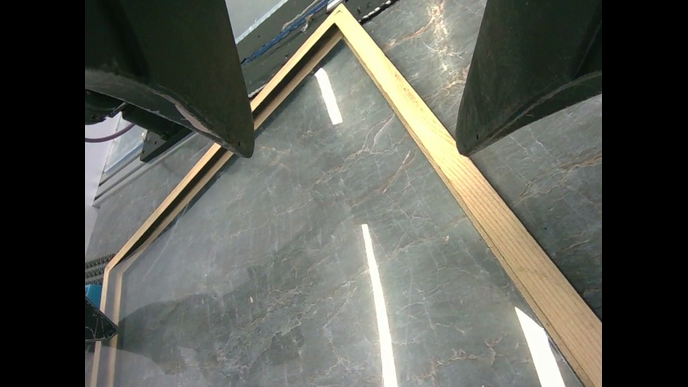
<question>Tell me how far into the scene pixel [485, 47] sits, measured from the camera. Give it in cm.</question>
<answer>11.5 cm</answer>
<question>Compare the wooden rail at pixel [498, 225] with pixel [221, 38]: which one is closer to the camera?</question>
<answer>pixel [221, 38]</answer>
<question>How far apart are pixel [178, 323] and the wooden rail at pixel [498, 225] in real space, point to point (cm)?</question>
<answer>30.9 cm</answer>
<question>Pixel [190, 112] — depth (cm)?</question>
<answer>9.5 cm</answer>
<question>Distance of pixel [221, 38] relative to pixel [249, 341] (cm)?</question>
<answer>22.7 cm</answer>
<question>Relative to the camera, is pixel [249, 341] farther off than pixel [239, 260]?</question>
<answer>no</answer>
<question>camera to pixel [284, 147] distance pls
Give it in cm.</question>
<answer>32.4 cm</answer>
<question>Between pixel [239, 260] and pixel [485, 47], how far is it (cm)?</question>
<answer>26.2 cm</answer>
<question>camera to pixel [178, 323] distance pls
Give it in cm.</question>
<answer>33.9 cm</answer>
